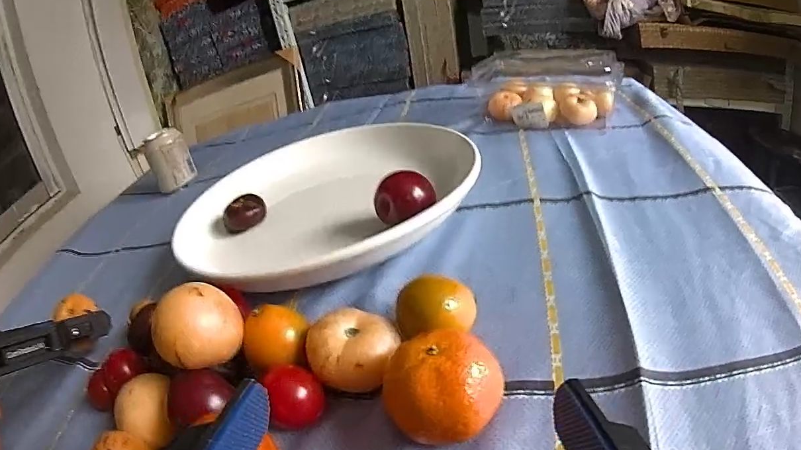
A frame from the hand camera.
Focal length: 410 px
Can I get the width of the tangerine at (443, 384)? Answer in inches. 1.9
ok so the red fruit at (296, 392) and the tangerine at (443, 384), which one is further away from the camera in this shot red fruit
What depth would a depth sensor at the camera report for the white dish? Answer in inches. 12.1
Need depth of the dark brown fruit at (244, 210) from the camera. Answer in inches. 12.7
